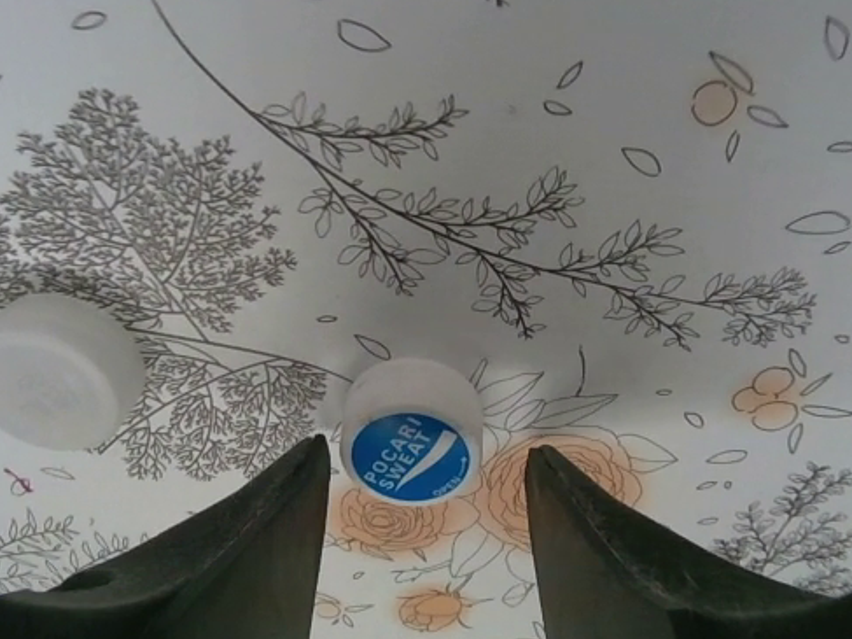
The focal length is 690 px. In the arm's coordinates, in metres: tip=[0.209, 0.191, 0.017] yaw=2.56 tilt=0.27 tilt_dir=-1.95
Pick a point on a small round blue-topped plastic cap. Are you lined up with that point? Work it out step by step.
Small round blue-topped plastic cap: at (410, 449)
Going straight down, the gripper lands at: (425, 455)
Offset right in the image ≈ -0.003 m
Offset up in the image ≈ 0.008 m
Image right, in the arm's axes = (cos(yaw), sin(yaw)) = (cos(2.56), sin(2.56)) = (-0.836, 0.549)
Image up, in the arm's axes = (-sin(yaw), cos(yaw)) = (-0.549, -0.836)
Move = offset right × image right + offset up × image up = -0.003 × (-0.836, 0.549) + 0.008 × (-0.549, -0.836) = (-0.002, -0.008) m
New position = tip + move = (0.209, 0.191) + (-0.002, -0.008) = (0.207, 0.183) m
Length of the move = √((-0.002)² + (-0.008)²) = 0.008 m
Lined up (within 0.02 m)? 0.008 < 0.02, so yes
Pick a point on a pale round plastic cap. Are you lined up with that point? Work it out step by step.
Pale round plastic cap: at (55, 370)
Going straight down, the gripper lands at: (425, 455)
Offset right in the image ≈ -0.071 m
Offset up in the image ≈ 0.025 m
Image right, in the arm's axes = (cos(yaw), sin(yaw)) = (cos(2.56), sin(2.56)) = (-0.836, 0.549)
Image up, in the arm's axes = (-sin(yaw), cos(yaw)) = (-0.549, -0.836)
Move = offset right × image right + offset up × image up = -0.071 × (-0.836, 0.549) + 0.025 × (-0.549, -0.836) = (0.046, -0.060) m
New position = tip + move = (0.209, 0.191) + (0.046, -0.060) = (0.255, 0.131) m
Length of the move = √(0.046² + (-0.060)²) = 0.076 m
Lined up (within 0.02 m)? 0.076 ≥ 0.02, so no
